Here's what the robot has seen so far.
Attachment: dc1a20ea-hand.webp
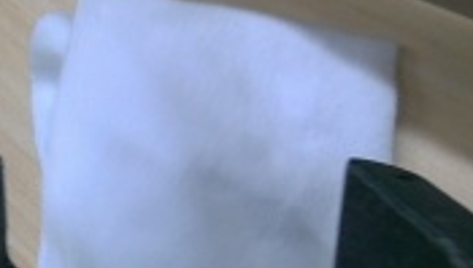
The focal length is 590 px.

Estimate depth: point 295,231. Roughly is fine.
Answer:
5 in
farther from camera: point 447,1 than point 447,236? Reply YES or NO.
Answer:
YES
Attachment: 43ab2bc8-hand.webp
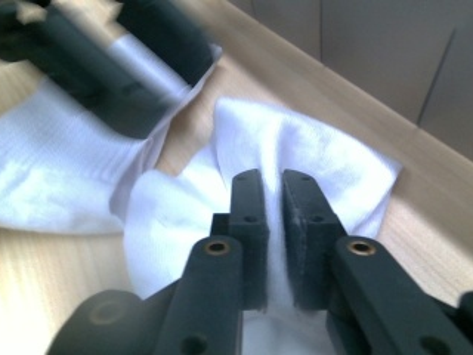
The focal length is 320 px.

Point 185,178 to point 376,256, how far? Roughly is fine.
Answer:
3 in
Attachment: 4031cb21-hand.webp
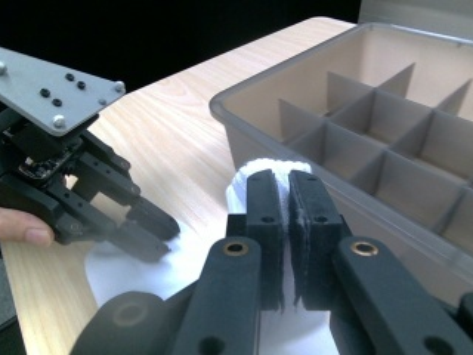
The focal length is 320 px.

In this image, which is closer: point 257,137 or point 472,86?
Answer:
point 257,137
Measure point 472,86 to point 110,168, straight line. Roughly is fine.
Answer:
13 in
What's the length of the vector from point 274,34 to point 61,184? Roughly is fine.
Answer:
18 in
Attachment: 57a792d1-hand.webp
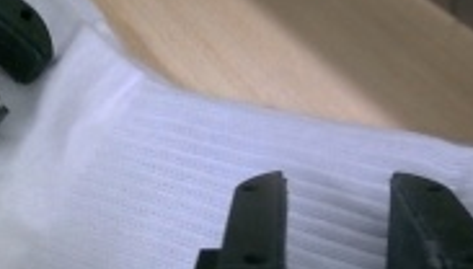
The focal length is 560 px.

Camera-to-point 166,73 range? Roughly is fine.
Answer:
6 in
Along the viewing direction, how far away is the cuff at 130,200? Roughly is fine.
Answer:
5 in
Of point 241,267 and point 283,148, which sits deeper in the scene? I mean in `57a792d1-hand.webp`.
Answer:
point 283,148
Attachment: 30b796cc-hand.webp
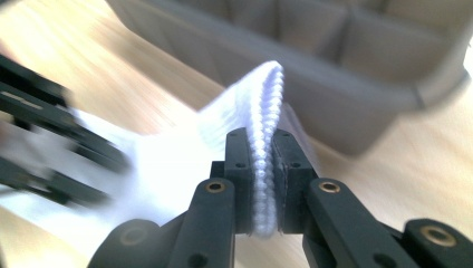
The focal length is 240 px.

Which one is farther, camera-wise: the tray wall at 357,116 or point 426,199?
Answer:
point 426,199
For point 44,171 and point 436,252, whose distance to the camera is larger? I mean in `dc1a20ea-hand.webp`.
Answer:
point 44,171
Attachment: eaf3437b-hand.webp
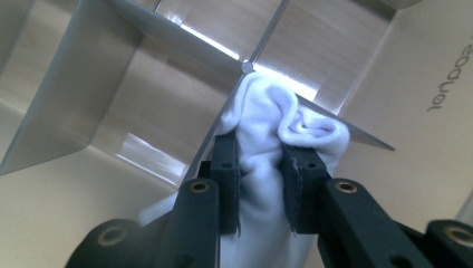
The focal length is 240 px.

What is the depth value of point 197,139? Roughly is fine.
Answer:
5 in
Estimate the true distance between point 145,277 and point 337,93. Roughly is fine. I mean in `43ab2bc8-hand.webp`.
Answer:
5 in
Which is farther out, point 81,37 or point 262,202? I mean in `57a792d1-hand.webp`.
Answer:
point 81,37
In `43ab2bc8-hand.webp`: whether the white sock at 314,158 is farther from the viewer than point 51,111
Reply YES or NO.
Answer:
NO
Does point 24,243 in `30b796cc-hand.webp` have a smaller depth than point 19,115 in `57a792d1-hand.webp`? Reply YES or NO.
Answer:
NO
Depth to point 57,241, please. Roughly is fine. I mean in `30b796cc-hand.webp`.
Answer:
7 in
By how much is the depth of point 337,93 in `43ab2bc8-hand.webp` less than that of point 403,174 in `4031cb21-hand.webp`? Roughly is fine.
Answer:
3 in
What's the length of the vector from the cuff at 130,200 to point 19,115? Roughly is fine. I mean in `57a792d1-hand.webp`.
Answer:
2 in
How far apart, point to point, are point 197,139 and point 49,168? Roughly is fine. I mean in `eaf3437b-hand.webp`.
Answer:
3 in
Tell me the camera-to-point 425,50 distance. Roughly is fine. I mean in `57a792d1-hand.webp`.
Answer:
6 in
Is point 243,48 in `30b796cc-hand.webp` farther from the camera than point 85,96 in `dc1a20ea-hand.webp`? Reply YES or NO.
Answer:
NO
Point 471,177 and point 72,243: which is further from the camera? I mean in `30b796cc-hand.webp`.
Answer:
point 72,243
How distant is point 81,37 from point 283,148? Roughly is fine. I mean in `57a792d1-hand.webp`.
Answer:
3 in
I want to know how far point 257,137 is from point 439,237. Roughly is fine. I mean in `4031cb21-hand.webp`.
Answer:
5 in
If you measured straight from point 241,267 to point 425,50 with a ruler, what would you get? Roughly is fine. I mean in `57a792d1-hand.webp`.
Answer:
4 in
